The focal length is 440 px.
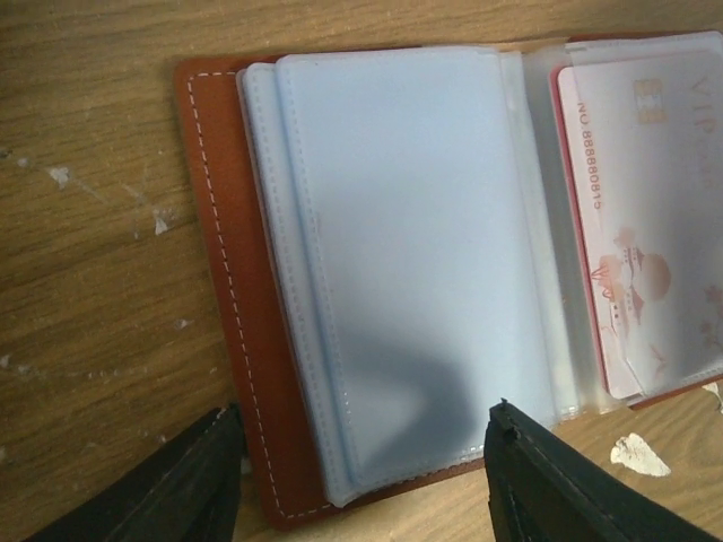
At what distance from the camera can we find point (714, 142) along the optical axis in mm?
122

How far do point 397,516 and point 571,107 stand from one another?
0.362 feet

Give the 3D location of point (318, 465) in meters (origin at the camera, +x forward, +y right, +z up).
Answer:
(0.098, -0.009, -0.042)

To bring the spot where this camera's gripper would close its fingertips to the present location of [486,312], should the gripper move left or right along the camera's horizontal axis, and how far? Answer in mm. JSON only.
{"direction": "right", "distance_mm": 29}

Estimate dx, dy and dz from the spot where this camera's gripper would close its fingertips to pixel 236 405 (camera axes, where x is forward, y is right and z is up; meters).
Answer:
(0.001, -0.028, 0.006)

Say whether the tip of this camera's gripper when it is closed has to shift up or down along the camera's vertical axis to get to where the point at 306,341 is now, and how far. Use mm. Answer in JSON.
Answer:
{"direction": "up", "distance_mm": 20}

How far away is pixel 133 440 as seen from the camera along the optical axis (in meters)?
0.092

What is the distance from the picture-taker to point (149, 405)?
0.305ft

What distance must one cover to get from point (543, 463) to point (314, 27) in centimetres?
10.3

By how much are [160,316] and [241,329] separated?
0.057 ft

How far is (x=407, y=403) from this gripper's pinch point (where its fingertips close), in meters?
0.012

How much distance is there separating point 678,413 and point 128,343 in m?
0.153

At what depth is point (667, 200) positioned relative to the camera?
0.386ft

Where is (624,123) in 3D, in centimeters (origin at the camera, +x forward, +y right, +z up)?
(11.4, 6.9, 4.0)

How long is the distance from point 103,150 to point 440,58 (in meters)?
0.077

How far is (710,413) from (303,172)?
143 millimetres

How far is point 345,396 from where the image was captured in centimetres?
9.4

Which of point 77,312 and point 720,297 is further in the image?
point 720,297

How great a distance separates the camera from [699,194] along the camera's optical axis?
12.1cm

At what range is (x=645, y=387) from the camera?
0.116 metres

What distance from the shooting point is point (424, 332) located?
0.099 m

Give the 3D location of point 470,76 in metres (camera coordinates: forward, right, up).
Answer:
(0.104, 0.026, 0.047)

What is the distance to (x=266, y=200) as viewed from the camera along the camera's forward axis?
92mm
